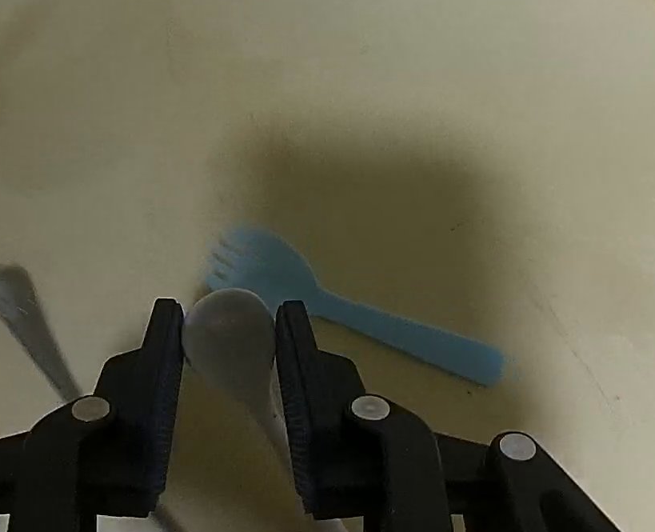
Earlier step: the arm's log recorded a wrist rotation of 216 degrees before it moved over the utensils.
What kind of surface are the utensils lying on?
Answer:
A plain, scuffed cream-coloured surface
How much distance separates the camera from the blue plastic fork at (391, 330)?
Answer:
16.6 cm
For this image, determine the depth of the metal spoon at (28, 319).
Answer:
14.2 cm
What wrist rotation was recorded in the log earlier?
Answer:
The log recorded a wrist rotation of 216 degrees.
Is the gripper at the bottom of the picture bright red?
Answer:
No, the gripper is black.
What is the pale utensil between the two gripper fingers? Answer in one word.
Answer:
Spoon
